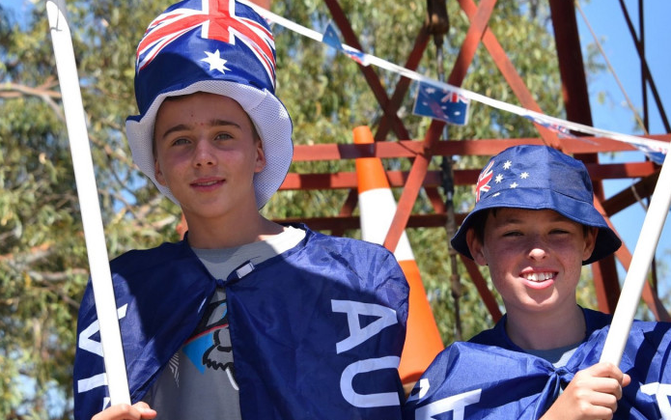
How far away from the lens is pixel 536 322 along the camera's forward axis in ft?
8.42

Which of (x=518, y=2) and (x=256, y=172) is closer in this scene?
(x=256, y=172)

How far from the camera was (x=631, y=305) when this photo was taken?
2171 millimetres

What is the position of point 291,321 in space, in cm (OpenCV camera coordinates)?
(-9, 23, 233)

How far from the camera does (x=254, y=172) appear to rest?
2547 millimetres

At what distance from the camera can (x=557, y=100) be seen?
1195 centimetres

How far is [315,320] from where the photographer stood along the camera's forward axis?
7.68 ft

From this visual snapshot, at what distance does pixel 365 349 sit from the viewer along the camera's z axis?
2.33 metres

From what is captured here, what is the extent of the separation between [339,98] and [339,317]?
9117 mm

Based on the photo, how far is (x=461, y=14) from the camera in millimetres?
11627

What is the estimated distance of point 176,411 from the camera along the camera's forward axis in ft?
7.59

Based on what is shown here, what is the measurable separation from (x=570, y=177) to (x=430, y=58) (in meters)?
10.4

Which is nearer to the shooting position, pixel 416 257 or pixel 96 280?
pixel 96 280

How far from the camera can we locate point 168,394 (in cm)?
233

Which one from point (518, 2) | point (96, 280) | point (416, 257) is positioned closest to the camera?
point (96, 280)

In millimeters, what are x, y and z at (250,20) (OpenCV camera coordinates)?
(-198, -441, 2617)

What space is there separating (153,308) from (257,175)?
1.42ft

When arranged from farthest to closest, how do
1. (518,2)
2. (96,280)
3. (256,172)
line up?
(518,2)
(256,172)
(96,280)

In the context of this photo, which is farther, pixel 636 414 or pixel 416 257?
pixel 416 257

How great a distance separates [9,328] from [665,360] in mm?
8288

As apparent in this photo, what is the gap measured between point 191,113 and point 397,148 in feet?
7.67

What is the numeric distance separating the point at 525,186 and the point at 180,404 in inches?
35.6

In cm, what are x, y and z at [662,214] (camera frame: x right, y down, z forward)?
(66, 1, 224)
